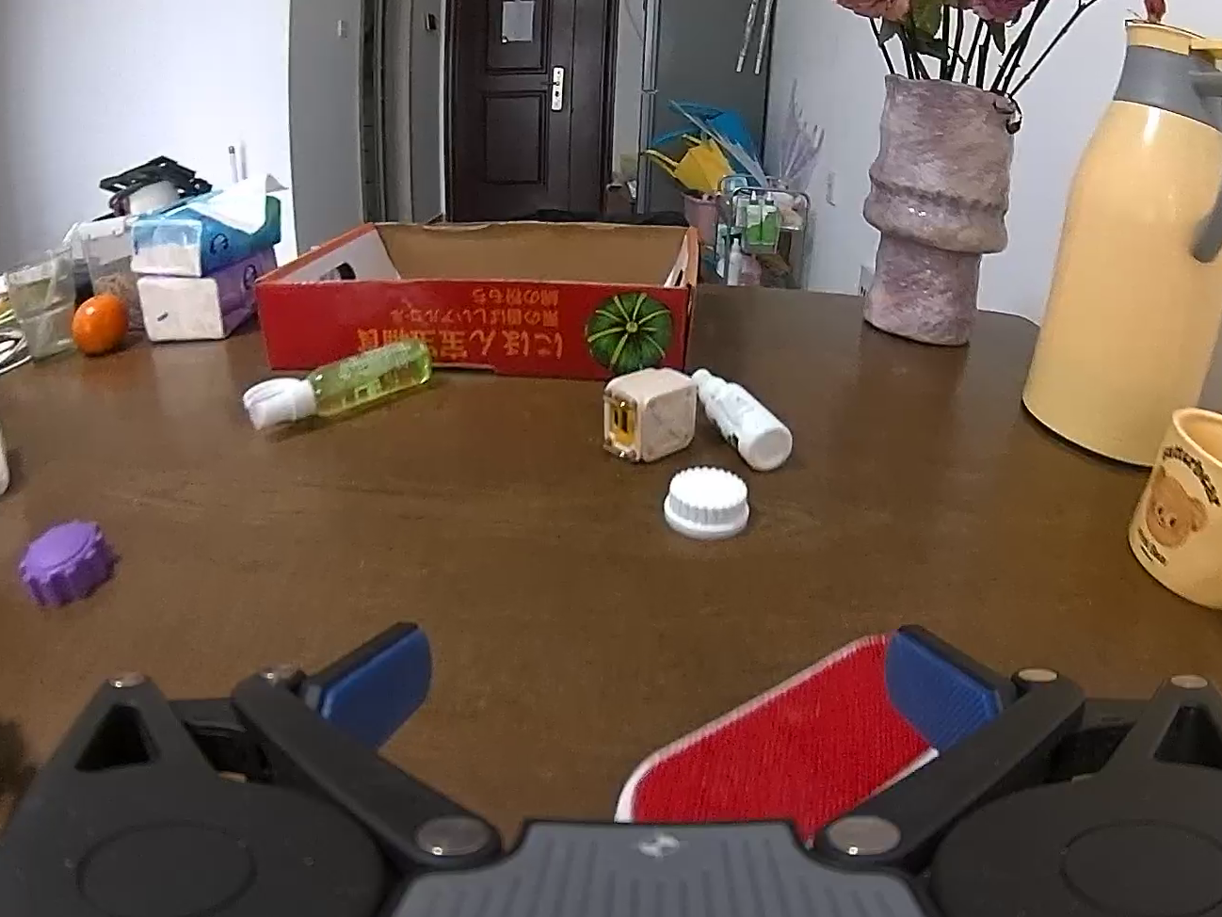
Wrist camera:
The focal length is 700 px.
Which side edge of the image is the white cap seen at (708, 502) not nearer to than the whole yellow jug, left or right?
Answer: Right
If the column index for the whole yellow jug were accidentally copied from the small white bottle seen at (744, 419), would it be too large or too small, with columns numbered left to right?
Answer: Too small
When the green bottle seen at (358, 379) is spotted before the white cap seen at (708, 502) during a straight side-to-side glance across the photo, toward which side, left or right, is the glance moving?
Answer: Right
